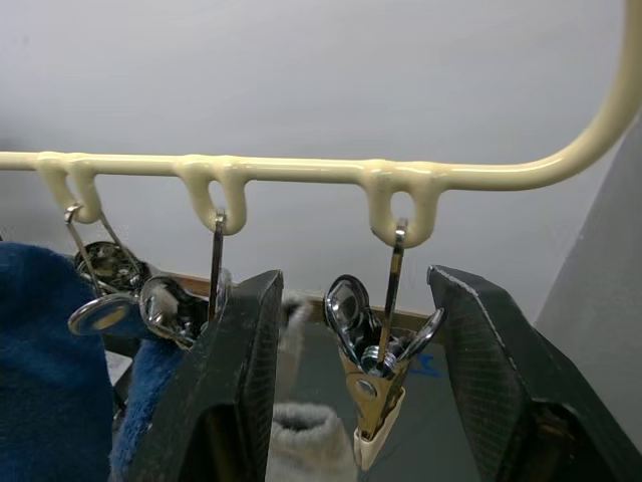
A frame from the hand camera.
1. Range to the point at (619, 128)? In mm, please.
89 millimetres
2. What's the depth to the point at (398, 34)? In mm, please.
637 millimetres
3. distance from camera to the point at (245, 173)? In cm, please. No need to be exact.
11 centimetres
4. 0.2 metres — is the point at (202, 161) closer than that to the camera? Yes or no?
yes
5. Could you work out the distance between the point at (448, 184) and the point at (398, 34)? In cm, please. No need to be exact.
63 centimetres
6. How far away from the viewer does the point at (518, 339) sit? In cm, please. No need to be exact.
7 centimetres
